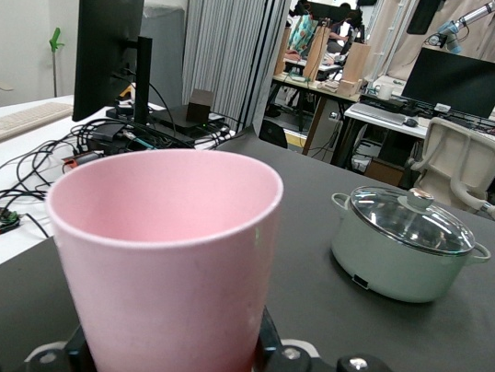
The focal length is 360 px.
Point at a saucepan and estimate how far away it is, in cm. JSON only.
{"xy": [401, 247], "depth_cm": 62.7}
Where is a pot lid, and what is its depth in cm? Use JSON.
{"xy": [406, 215], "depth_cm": 69.4}
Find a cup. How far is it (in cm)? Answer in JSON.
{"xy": [165, 231], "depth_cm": 14.0}
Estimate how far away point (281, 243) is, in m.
0.802
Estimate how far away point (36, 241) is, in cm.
67.5
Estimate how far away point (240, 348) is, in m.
0.099
